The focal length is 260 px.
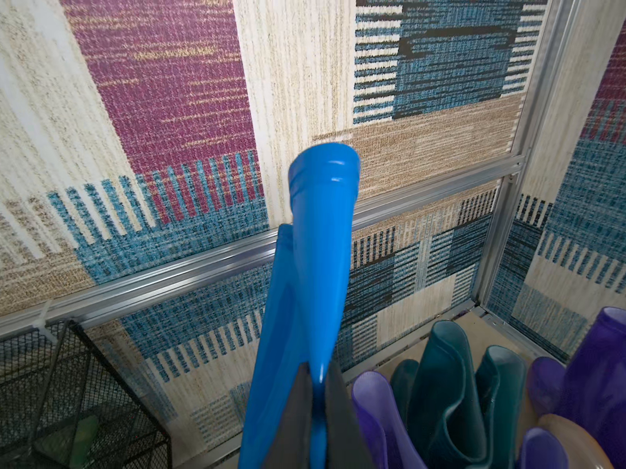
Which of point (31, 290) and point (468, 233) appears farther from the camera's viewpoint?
point (468, 233)

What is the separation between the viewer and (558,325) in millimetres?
608

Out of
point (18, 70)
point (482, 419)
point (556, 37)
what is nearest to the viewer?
point (18, 70)

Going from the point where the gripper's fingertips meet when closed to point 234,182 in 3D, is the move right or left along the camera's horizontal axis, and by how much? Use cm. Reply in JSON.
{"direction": "left", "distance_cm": 9.9}

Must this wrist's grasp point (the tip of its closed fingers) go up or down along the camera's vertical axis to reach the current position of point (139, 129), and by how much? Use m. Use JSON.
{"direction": "up", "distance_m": 0.145}

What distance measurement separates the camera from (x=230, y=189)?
328 mm

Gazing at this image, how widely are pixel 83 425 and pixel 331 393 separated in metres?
0.443

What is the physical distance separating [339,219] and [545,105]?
2.135ft

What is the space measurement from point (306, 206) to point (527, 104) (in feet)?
2.113

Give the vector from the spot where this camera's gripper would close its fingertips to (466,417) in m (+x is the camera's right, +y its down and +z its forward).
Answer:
(0.159, 0.134, 0.180)

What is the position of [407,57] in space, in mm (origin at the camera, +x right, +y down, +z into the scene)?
(133, -233, 356)

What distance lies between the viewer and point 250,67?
27.9 centimetres

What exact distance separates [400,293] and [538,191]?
1.225ft

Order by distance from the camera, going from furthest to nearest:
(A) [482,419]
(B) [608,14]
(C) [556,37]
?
(C) [556,37] > (B) [608,14] > (A) [482,419]

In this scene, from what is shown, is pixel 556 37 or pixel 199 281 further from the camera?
pixel 556 37

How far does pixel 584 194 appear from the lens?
1.609 ft

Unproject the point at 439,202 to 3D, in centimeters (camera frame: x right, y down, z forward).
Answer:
(26.2, -6.3, 53.1)

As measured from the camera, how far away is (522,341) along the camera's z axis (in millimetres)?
624

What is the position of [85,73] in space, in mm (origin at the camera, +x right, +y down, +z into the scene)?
(-194, -129, 228)

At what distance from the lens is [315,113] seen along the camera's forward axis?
0.334 meters

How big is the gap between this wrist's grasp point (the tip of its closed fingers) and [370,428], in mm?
239

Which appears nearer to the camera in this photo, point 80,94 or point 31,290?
point 80,94

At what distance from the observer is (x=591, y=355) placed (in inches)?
14.12

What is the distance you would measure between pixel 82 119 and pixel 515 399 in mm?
498

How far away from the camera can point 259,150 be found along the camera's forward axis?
322 millimetres

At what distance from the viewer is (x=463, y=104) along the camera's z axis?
1.449 ft

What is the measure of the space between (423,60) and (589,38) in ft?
1.066
